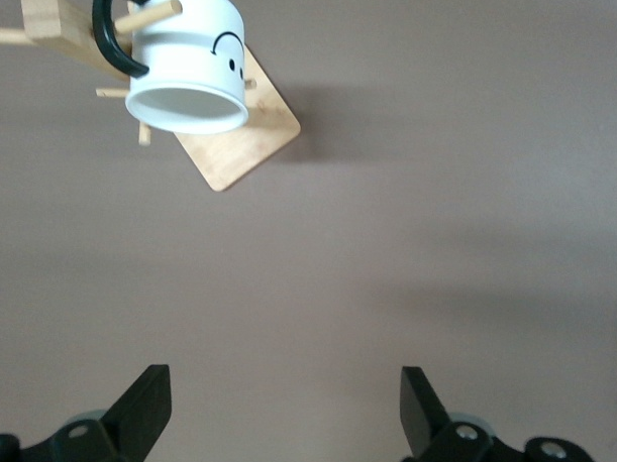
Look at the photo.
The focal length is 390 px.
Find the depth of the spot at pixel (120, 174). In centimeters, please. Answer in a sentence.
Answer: From the viewpoint of this photo, the spot at pixel (120, 174) is 61.1 cm away.
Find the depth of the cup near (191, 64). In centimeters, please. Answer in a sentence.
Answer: From the viewpoint of this photo, the cup near (191, 64) is 27.9 cm away.
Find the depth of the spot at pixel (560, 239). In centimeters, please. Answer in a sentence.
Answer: From the viewpoint of this photo, the spot at pixel (560, 239) is 52.4 cm away.
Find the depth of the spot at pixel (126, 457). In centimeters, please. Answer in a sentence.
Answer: From the viewpoint of this photo, the spot at pixel (126, 457) is 11.9 cm away.
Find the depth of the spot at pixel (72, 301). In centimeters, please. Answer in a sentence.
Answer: From the viewpoint of this photo, the spot at pixel (72, 301) is 64.7 cm away.
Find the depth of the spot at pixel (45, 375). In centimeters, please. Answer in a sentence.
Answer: From the viewpoint of this photo, the spot at pixel (45, 375) is 66.9 cm away.
